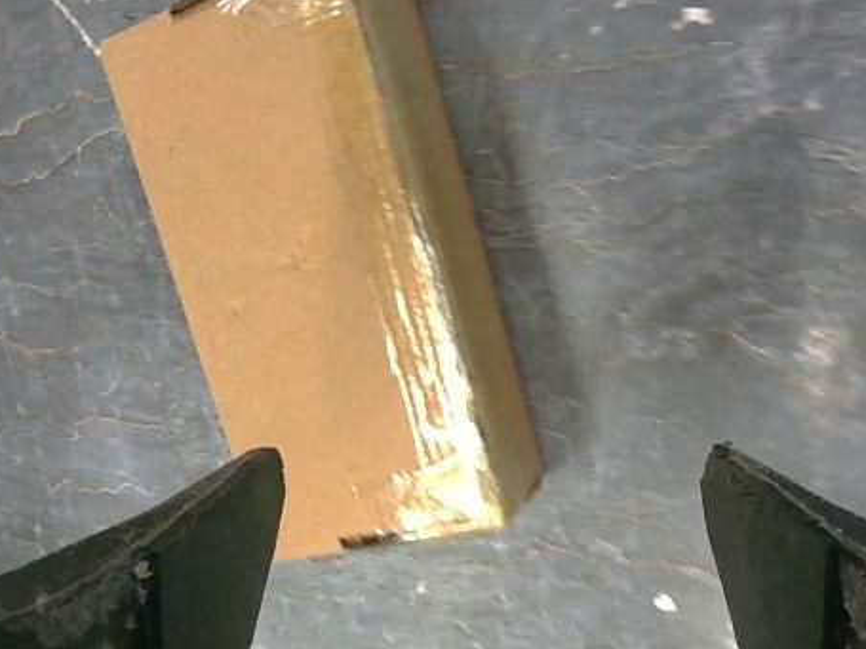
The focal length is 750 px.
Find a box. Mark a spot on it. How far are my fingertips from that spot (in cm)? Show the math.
Where the fingertips would meet: at (489, 469), depth ~ 14.9 cm
Box: at (278, 99), depth ~ 22.0 cm
Forward = object depth - fingertip depth = 22.0 - 14.9 = 7.1 cm
Right of the fingertips ~ -6.4 cm
Down from the fingertips ~ -10.1 cm
Total distance = sqrt(forward**2 + right**2 + down**2) = sqrt(7.1**2 + (-6.4)**2 + (-10.1)**2) = 13.9 cm
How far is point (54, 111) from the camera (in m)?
0.307
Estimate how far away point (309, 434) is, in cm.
24.3
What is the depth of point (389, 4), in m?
0.227
